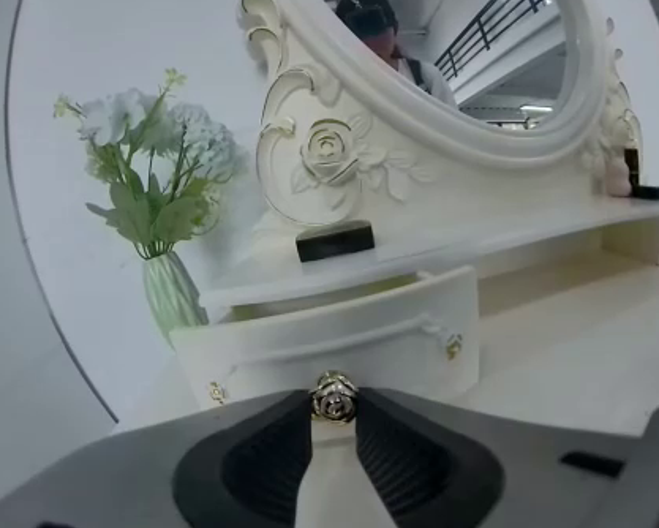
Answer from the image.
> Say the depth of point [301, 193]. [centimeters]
26.5
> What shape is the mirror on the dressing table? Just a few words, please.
Rounded, like an oval
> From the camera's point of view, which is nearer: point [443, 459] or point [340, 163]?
point [443, 459]
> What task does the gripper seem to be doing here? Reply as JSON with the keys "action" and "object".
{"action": "opening or closing by the knob", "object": "drawer"}
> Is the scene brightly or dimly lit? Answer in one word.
Brightly
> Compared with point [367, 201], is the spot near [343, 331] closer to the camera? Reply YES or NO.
YES
